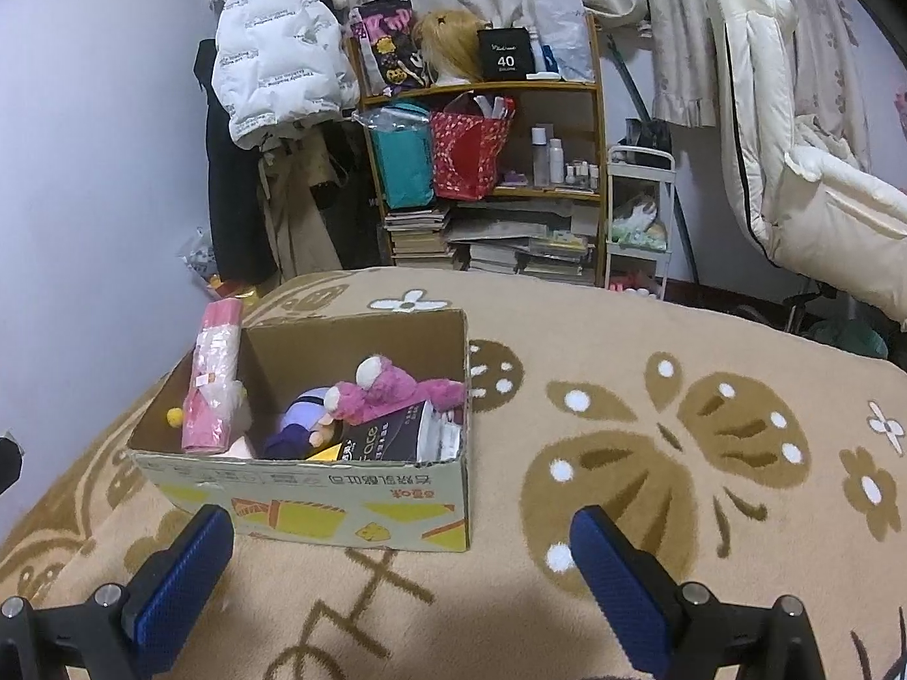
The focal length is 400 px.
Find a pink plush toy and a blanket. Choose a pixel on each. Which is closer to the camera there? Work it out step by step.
Pink plush toy: at (383, 388), depth ≈ 25.4 cm
Blanket: at (676, 449), depth ≈ 29.1 cm
Comparison: 25.4 < 29.1
Answer: pink plush toy
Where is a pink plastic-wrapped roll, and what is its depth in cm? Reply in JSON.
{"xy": [216, 394], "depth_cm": 28.6}
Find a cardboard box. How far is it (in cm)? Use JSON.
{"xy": [361, 505], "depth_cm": 23.4}
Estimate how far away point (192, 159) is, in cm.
106.1
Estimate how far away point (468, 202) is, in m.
1.133
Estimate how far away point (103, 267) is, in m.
0.925
